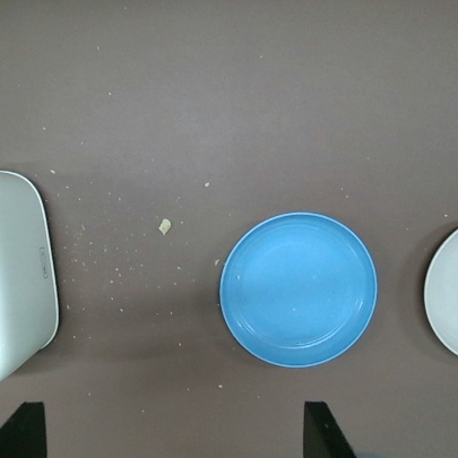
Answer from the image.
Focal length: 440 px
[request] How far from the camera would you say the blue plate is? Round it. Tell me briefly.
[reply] Looking through the camera, the blue plate is about 0.56 m away.
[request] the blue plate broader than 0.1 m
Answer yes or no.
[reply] yes
